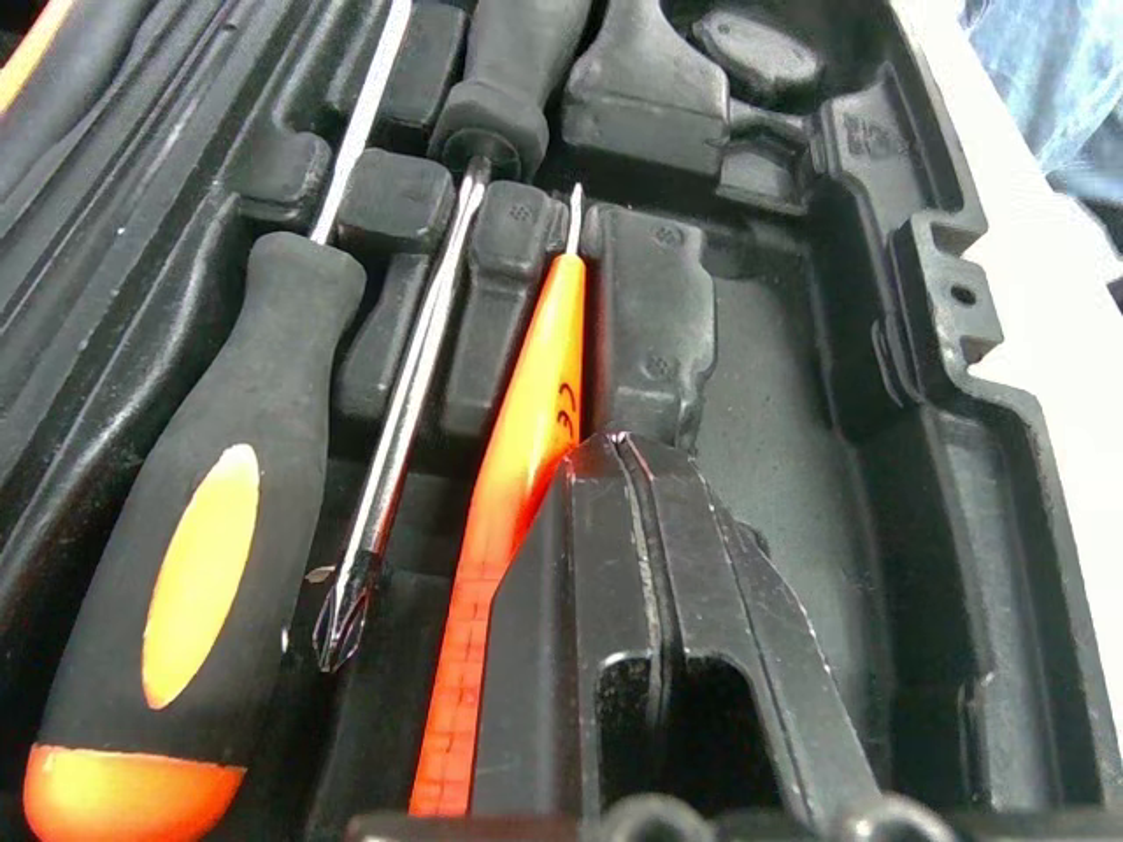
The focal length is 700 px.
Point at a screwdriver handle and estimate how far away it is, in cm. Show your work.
Pixel: (162, 692)
Endpoints: (117, 520), (300, 581)
Size in pixels = sqrt((300 - 117)**2 + (581 - 520)**2) = 193 px
True size ~ 2.0 cm
Depth = focal length * true size / size in pixels = 700 * 2.0 / 193 = 7.3 cm
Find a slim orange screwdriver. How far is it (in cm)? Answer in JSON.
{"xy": [536, 434], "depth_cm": 9.5}
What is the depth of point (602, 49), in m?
0.140
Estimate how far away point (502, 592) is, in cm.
6.7
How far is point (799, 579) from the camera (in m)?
0.110
